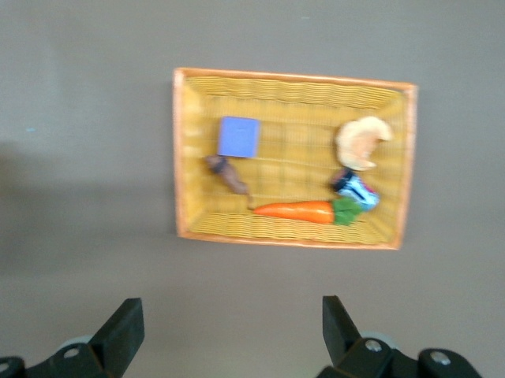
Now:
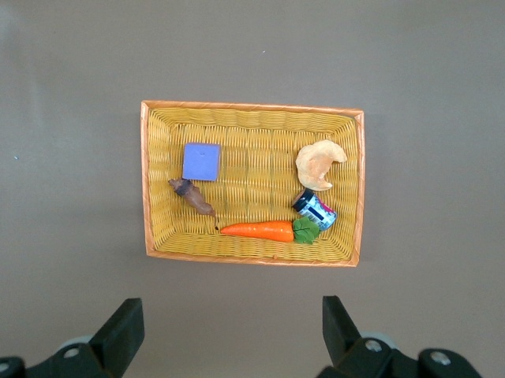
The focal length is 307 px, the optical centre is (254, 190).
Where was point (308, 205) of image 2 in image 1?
[349, 185]
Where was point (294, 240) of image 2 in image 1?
[333, 222]
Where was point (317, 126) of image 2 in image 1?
[361, 101]
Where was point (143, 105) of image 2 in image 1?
[177, 72]
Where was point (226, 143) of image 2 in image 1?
[263, 118]
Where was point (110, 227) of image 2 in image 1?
[135, 206]
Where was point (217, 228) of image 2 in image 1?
[250, 208]
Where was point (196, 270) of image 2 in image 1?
[227, 252]
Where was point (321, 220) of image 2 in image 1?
[362, 201]
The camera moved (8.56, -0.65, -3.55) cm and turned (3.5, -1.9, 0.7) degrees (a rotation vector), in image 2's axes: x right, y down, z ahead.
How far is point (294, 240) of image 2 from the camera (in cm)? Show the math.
In image 1: (333, 222)
Lens distortion: small
Without the rotation = (333, 222) rotated by (-3.5, 1.9, -0.7) degrees = (345, 240)
Shift in x = 345 - 294 = 51 px
Pixels from centre = 345 - 254 = 91 px
Depth = (focal length × move right - pixels from centre × move ahead) / shift = (307 × 8.56 - 91 × (-3.55)) / 51 = (2627.92 - (-323.05)) / 51 = 2950.97 / 51 = 57.9 cm
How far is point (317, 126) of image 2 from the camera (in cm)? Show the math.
In image 1: (361, 101)
Lens distortion: small
Without the rotation = (361, 101) rotated by (-3.5, 1.9, -0.7) degrees = (370, 119)
Shift in x = 370 - 317 = 53 px
Pixels from centre = 370 - 254 = 116 px
Depth = (focal length × move right - pixels from centre × move ahead) / shift = (307 × 8.56 - 116 × (-3.55)) / 53 = (2627.92 - (-411.8)) / 53 = 3039.72 / 53 = 57.4 cm
